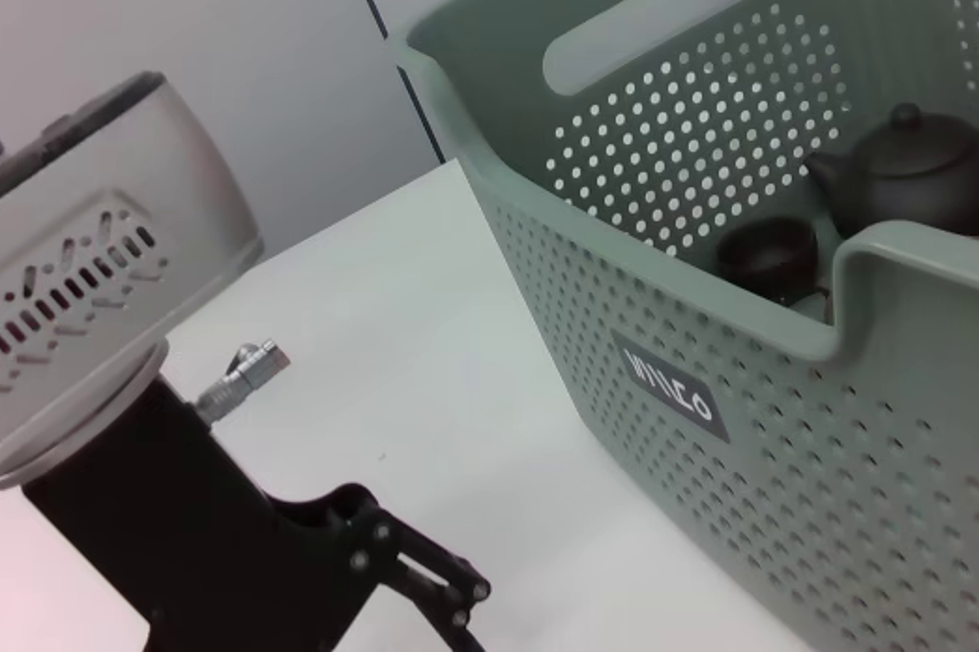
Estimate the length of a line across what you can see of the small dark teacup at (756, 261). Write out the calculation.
True span ≈ 4.7 cm
Opposite edges: (715, 261), (817, 261)
Span in pixels = 817 − 715 = 102 px
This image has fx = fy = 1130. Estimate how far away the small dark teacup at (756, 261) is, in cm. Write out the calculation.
Depth = focal length × true span ÷ span in pixels = 1130 × 4.7 ÷ 102 = 52.1 cm
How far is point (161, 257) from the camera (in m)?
0.27
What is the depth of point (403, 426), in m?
0.55
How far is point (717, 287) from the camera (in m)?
0.27
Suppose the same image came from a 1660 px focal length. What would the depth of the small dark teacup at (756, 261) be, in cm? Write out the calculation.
Depth = focal length × true span ÷ span in pixels = 1660 × 4.7 ÷ 102 = 76.5 cm
